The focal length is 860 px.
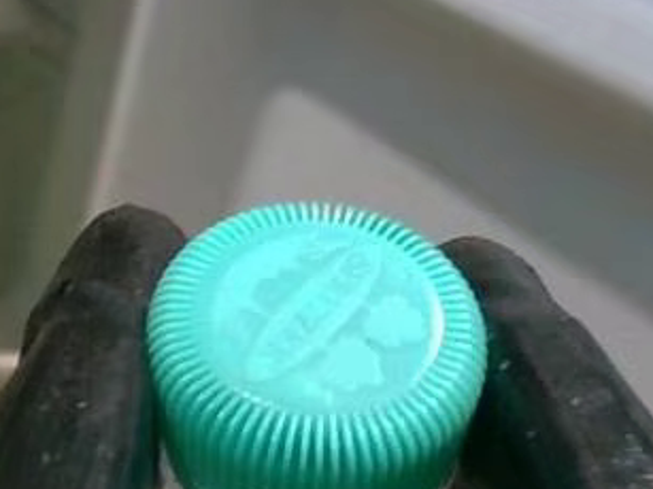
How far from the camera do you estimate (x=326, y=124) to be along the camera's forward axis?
1.294ft

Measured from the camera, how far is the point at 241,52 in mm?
395

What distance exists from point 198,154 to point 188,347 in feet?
1.173

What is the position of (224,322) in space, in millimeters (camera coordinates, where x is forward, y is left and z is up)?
(75, 9, -7)

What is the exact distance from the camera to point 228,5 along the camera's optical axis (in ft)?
1.225

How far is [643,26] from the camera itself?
27.8 centimetres

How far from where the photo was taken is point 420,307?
7.7 cm

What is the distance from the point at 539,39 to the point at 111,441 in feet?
0.758

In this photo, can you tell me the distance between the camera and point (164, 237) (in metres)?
0.087

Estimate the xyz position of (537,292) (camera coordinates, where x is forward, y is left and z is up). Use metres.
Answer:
(0.082, -0.019, -0.004)

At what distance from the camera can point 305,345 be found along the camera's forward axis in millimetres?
74

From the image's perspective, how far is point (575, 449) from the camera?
0.065 m

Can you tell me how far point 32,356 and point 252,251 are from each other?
0.022 m

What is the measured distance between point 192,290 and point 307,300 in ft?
0.034

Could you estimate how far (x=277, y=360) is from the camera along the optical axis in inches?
2.86

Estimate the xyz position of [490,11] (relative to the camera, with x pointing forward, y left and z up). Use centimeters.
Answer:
(27.4, -5.1, 7.3)
